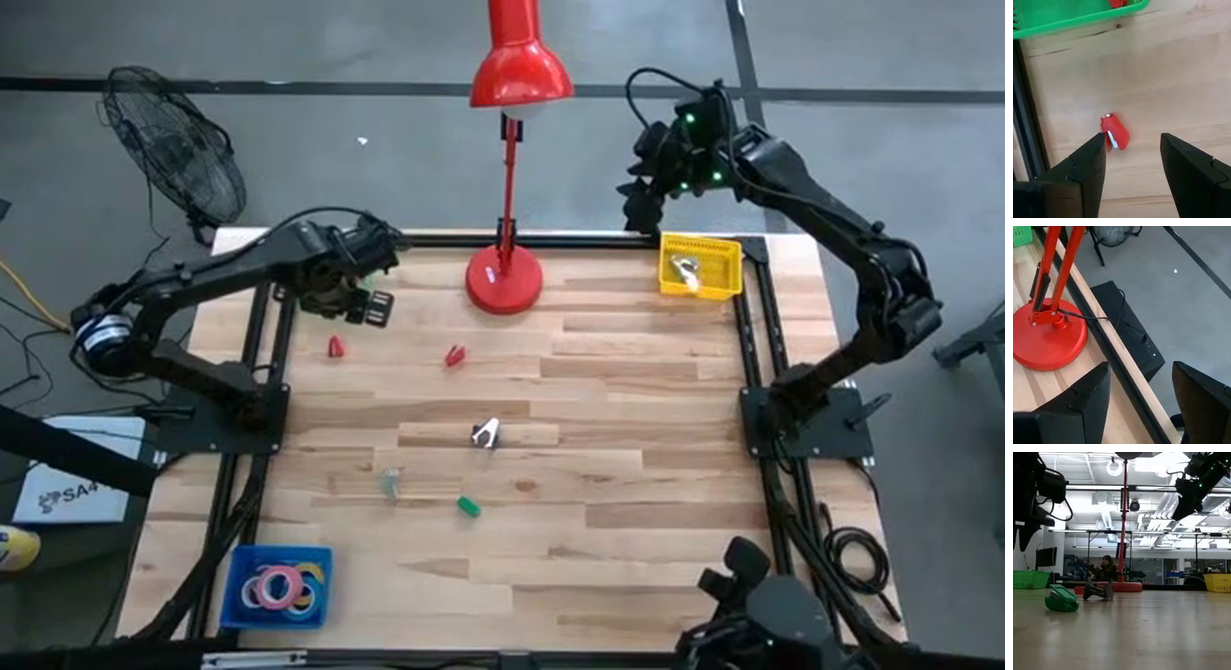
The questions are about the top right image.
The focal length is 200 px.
What left-right and up-down translation of the end effector aligns it with the green basket near 1053,14, leaving depth alone?
(a) left: 7.6 cm, down: 8.1 cm
(b) right: 7.6 cm, down: 8.1 cm
(c) left: 7.6 cm, up: 8.1 cm
(d) right: 7.6 cm, up: 8.1 cm
(c) left: 7.6 cm, up: 8.1 cm
Please say whether the small red stapler near 1115,131 lies to the right of the robot's hand.
(a) No
(b) Yes
(a) No
Estimate the camera's range to the small red stapler near 1115,131.
(a) 12.0 cm
(b) 6.9 cm
(c) 20.8 cm
(d) 4.0 cm
(c) 20.8 cm
How much reach is still needed along the approach axis to get level with the green basket near 1053,14?
(a) 29.1 cm
(b) 13.5 cm
(c) 19.8 cm
(b) 13.5 cm
